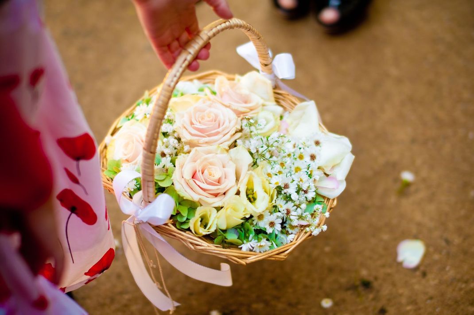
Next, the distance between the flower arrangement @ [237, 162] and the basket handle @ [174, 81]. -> About 148 mm
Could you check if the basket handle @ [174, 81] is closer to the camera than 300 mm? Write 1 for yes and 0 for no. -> 0
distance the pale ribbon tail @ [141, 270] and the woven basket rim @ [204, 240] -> About 101 mm
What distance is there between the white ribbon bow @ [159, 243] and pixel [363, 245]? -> About 397 mm
